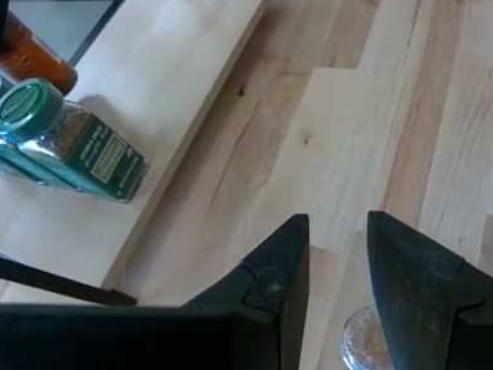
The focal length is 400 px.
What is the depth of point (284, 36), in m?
0.448
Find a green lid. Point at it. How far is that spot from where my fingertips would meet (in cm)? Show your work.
Where the fingertips would meet: at (334, 232), depth ≈ 11.0 cm
Green lid: at (27, 108), depth ≈ 25.0 cm
Forward = object depth - fingertip depth = 25.0 - 11.0 = 14.0 cm
Right of the fingertips ≈ -17.9 cm
Down from the fingertips ≈ -5.3 cm
Total distance = sqrt(forward^2 + right^2 + down^2) = sqrt(14.0^2 + (-17.9)^2 + (-5.3)^2) = 23.3 cm
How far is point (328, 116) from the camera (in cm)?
37.4
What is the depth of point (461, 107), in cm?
33.8
